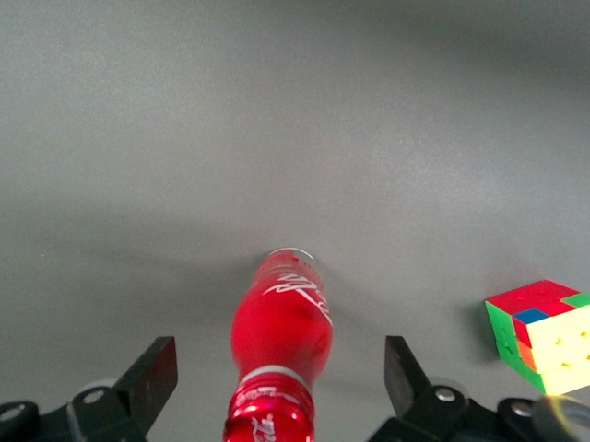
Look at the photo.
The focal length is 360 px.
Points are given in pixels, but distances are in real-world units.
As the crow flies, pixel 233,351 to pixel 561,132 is 299 millimeters.
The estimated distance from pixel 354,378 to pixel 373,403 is 30 millimeters.
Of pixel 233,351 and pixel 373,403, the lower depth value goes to pixel 233,351.
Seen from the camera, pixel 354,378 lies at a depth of 301 millimeters.
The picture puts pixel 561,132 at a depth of 281 millimeters.
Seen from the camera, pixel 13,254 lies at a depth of 285 millimeters.
